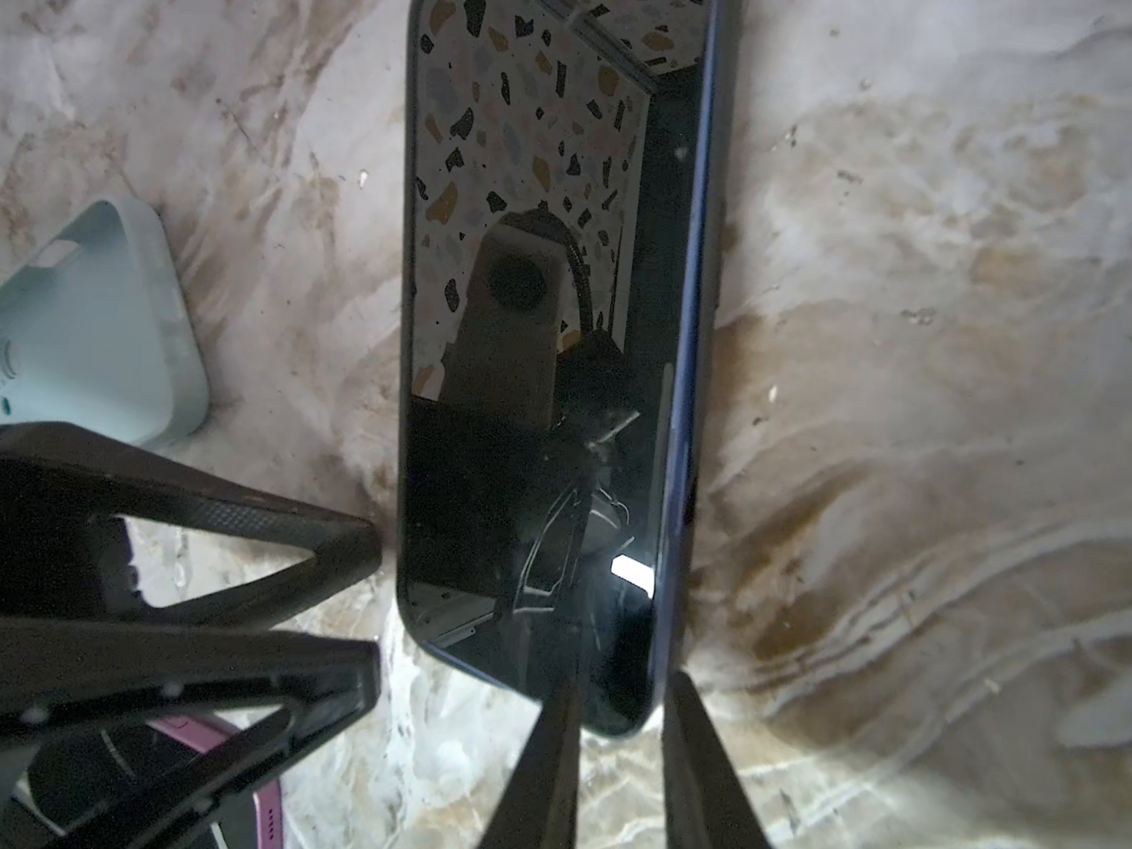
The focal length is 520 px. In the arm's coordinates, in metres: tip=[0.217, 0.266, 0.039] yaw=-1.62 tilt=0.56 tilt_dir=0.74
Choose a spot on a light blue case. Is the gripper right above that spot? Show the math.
Light blue case: at (77, 345)
Going straight down, the gripper lands at: (638, 671)
Error right in the image ≈ -0.226 m
Error up in the image ≈ 0.065 m
Image right, in the arm's axes = (cos(yaw), sin(yaw)) = (cos(-1.62), sin(-1.62)) = (-0.049, -0.999)
Image up, in the arm's axes = (-sin(yaw), cos(yaw)) = (0.999, -0.049)
Move = error right * image right + error up * image up = -0.226 * (-0.049, -0.999) + 0.065 * (0.999, -0.049) = (0.076, 0.223) m
New position = tip + move = (0.217, 0.266) + (0.076, 0.223) = (0.293, 0.489) m
Length of the move = sqrt(0.076^2 + 0.223^2) = 0.236 m
Lined up (within 0.02 m)? 0.236 >= 0.02, so no
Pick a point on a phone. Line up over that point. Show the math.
Phone: at (507, 70)
Going straight down, the gripper lands at: (638, 671)
Error right in the image ≈ -0.028 m
Error up in the image ≈ 0.113 m
Image right, in the arm's axes = (cos(yaw), sin(yaw)) = (cos(-1.62), sin(-1.62)) = (-0.049, -0.999)
Image up, in the arm's axes = (-sin(yaw), cos(yaw)) = (0.999, -0.049)
Move = error right * image right + error up * image up = -0.028 * (-0.049, -0.999) + 0.113 * (0.999, -0.049) = (0.114, 0.022) m
New position = tip + move = (0.217, 0.266) + (0.114, 0.022) = (0.331, 0.288) m
Length of the move = sqrt(0.114^2 + 0.022^2) = 0.116 m
Lined up already (within 0.02 m)? 0.116 >= 0.02, so no
